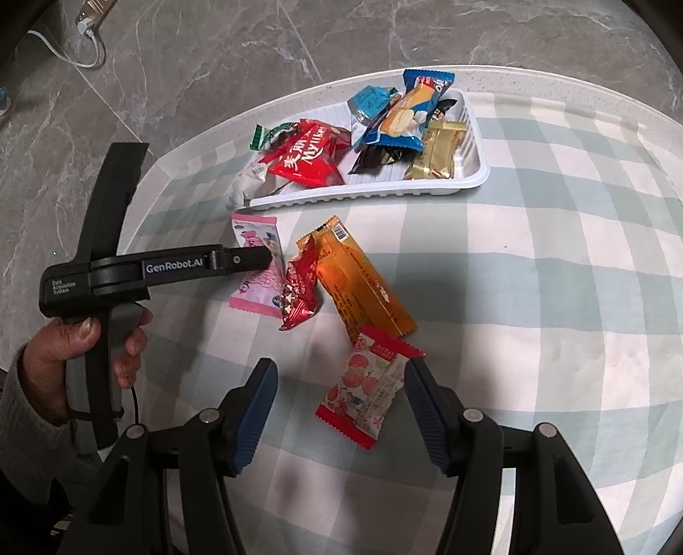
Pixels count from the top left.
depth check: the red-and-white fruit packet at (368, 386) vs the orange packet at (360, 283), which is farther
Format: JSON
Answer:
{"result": "orange packet"}
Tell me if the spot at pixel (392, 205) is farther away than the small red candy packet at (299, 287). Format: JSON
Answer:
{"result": true}
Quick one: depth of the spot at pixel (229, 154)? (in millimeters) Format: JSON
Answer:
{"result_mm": 426}
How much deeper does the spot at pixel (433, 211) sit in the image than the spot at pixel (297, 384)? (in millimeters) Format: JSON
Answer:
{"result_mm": 33}
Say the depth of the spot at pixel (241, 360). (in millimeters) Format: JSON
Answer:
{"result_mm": 203}
